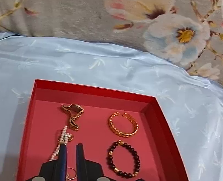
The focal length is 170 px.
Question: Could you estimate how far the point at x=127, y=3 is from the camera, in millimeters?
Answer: Roughly 404mm.

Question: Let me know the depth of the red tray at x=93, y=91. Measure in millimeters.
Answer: About 308mm from the camera.

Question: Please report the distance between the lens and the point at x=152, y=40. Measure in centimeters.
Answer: Estimated at 49.7cm.

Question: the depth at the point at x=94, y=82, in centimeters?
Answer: About 38.4cm.

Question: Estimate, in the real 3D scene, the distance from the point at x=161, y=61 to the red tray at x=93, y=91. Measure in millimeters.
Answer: roughly 319mm

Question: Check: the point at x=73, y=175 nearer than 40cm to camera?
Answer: Yes.

